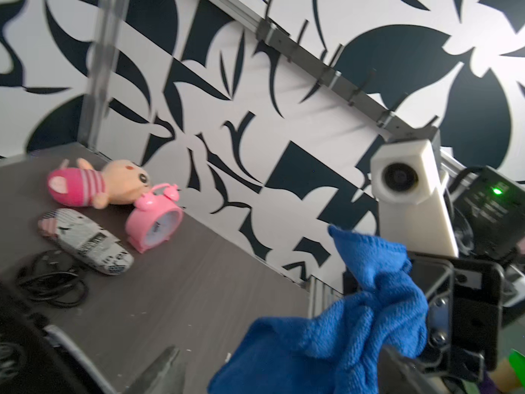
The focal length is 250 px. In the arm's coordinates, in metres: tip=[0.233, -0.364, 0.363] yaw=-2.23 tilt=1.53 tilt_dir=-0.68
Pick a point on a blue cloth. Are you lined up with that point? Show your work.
Blue cloth: at (324, 379)
Going straight down, the gripper lands: below the picture
Offset right in the picture ≈ 0.034 m
Offset up in the picture ≈ 0.010 m
Picture right, in the arm's axes = (cos(yaw), sin(yaw)) = (cos(-2.23), sin(-2.23)) = (-0.612, -0.790)
Picture up, in the arm's axes = (-sin(yaw), cos(yaw)) = (0.790, -0.612)
Move = offset right * picture right + offset up * picture up = 0.034 * (-0.612, -0.790) + 0.010 * (0.790, -0.612) = (-0.013, -0.033) m
Goal = tip + move = (0.233, -0.364) + (-0.013, -0.033) = (0.220, -0.397) m
Length of the move = sqrt((-0.013)^2 + (-0.033)^2) = 0.035 m
Lined up (within 0.02 m)? 0.035 >= 0.02, so no
